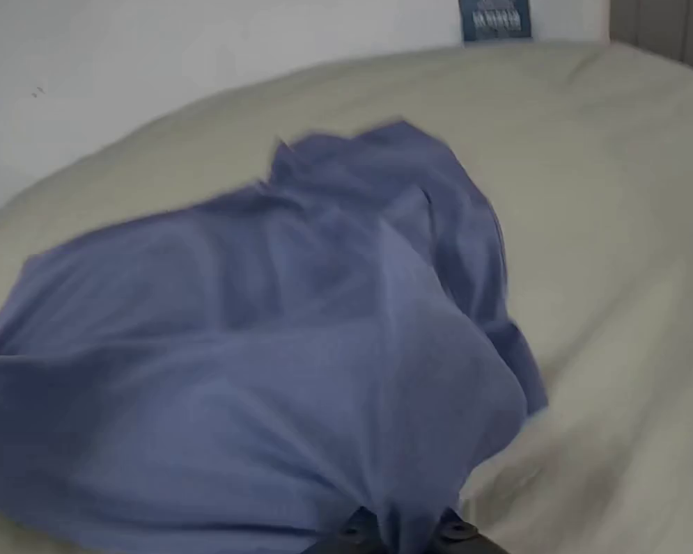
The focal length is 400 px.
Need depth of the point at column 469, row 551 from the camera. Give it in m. Maybe 0.068 m.
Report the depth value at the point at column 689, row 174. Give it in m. Depth: 0.262 m.
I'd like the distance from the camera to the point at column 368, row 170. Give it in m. Estimated at 0.343 m.
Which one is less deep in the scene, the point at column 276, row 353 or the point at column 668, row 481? The point at column 668, row 481 is the nearer one.
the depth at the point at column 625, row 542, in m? Its depth is about 0.118 m.
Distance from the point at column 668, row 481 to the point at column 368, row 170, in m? Approximately 0.318 m.
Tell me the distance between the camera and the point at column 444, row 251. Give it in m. Looks like 0.254 m.
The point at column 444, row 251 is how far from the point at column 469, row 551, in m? About 0.205 m, straight-line.
